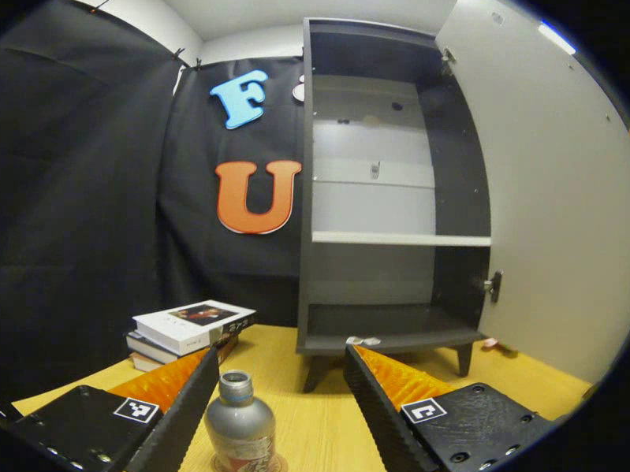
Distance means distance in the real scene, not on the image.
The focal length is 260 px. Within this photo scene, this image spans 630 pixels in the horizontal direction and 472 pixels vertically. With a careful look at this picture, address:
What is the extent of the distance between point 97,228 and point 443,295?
996 millimetres

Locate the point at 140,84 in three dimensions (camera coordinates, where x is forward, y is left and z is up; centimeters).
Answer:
(63.7, 65.6, 68.6)

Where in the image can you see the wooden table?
(330,434)

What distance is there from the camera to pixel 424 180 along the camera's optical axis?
24.71 inches

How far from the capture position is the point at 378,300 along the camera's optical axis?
1.965 feet

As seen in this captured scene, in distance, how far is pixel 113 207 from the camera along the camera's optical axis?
2.025ft

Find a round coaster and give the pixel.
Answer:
(277, 470)

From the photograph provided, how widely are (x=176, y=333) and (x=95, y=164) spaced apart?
2.173 feet

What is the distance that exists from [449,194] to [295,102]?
69.1 cm

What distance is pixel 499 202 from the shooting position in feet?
1.167

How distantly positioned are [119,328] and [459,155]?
1.139 m

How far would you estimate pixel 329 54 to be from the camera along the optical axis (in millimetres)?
524

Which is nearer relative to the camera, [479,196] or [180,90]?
[479,196]

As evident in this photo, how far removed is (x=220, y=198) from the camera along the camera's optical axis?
0.811 m

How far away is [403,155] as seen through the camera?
0.640m

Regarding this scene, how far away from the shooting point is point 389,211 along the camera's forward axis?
0.630 meters

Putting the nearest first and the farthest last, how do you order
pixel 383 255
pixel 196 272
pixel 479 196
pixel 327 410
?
pixel 327 410 < pixel 479 196 < pixel 383 255 < pixel 196 272

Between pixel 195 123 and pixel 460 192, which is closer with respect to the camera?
pixel 460 192

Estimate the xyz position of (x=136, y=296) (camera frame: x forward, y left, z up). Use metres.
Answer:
(0.689, 0.608, -0.240)
